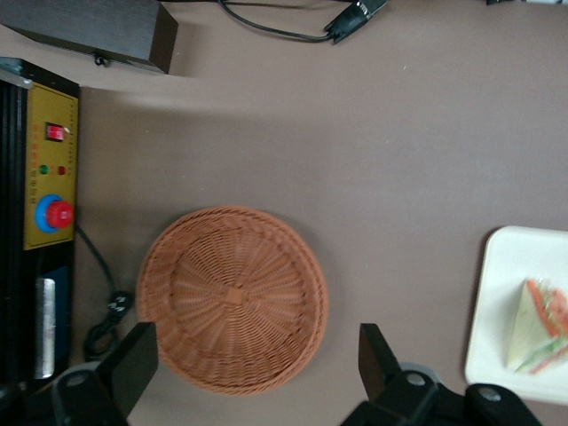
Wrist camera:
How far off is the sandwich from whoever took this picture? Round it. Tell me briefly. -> Close to 47 centimetres.
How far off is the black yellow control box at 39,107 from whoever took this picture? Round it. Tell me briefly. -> Somewhere near 47 centimetres.
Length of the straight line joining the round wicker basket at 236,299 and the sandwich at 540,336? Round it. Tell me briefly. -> Around 44 centimetres.
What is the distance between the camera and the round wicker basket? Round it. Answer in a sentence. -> The camera is 55 centimetres from the round wicker basket.
